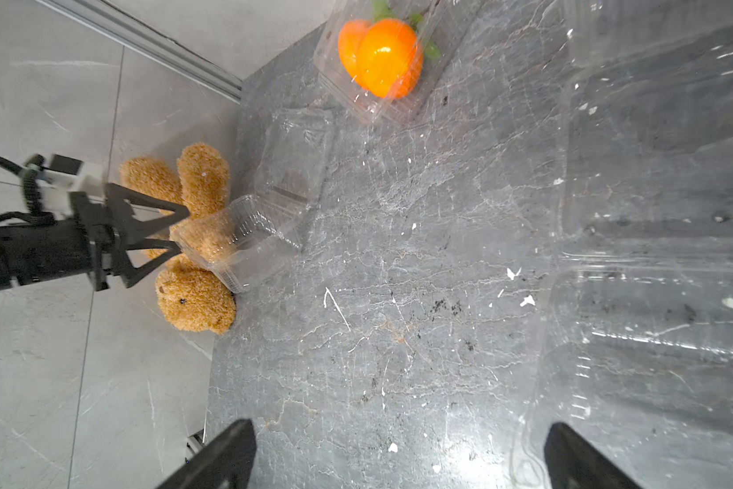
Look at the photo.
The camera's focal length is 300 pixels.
Is the fingertip distance to the orange at (391, 50) shorter than 0.16 m?
no
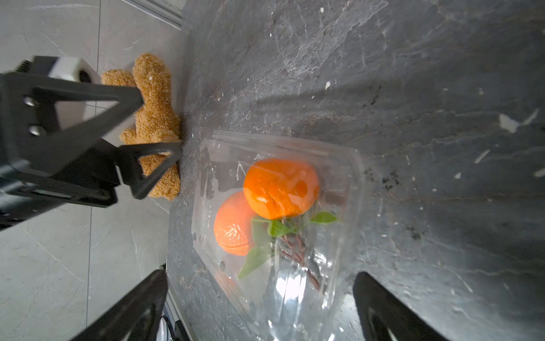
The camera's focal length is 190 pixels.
Is the fingertip distance to the orange at (281, 182) shorter than 0.032 m?
no
